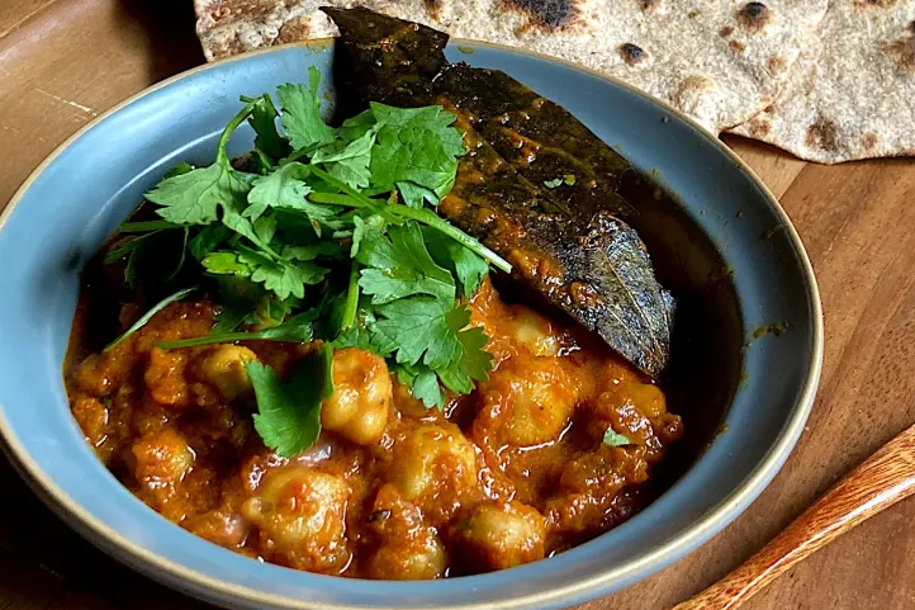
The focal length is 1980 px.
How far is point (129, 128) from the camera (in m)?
0.36
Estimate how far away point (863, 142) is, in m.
0.42
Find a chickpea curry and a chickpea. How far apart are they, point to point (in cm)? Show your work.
Chickpea curry: at (384, 329), depth: about 32.3 cm
Chickpea: at (300, 518), depth: about 30.9 cm
Difference across the image: about 3.1 cm
Depth difference = 32.3 - 30.9 = 1.4 cm
Straight-line distance = sqrt(difference across the image^2 + depth difference^2) = sqrt(3.1^2 + 1.4^2) = 3.4 cm
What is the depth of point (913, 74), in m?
0.43
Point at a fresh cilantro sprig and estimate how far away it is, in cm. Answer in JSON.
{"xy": [322, 250], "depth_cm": 32.8}
